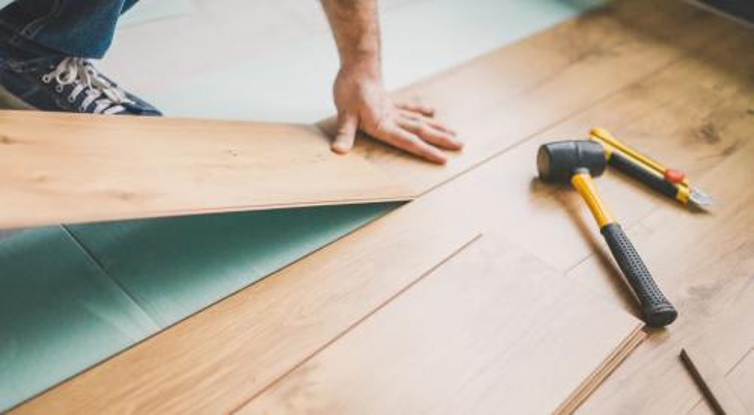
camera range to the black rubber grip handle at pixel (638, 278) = 923 mm.
